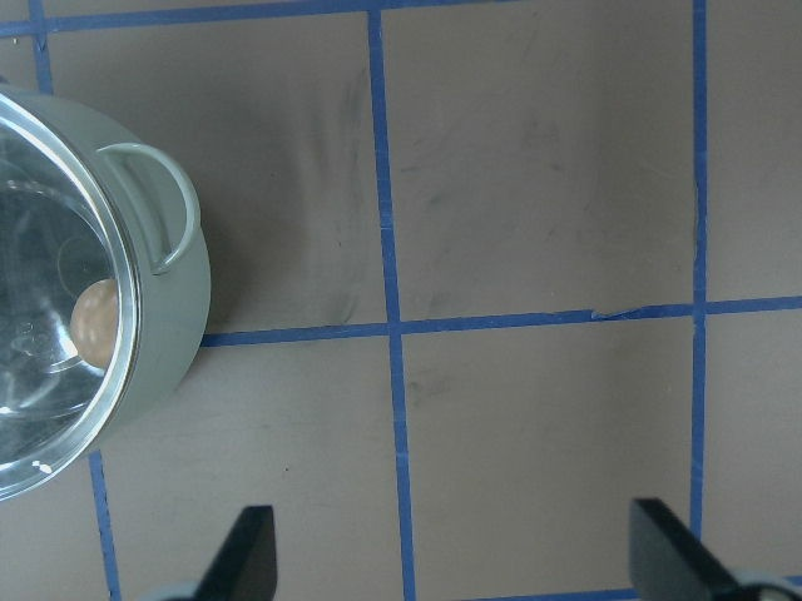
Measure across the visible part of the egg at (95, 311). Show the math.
Physical span: about 5.3 cm
Edges: (90, 363), (98, 282)
Apparent span = sqrt((98 - 90)^2 + (363 - 282)^2) = 81 px
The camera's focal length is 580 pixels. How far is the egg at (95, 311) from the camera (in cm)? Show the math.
Distance from the camera = focal length * physical span / apparent span = 580 * 5.3 / 81 = 38.0 cm
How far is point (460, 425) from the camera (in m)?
0.455
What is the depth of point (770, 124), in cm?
42.7
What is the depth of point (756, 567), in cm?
47.5
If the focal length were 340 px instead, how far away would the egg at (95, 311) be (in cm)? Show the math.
Distance from the camera = focal length * physical span / apparent span = 340 * 5.3 / 81 = 22.2 cm
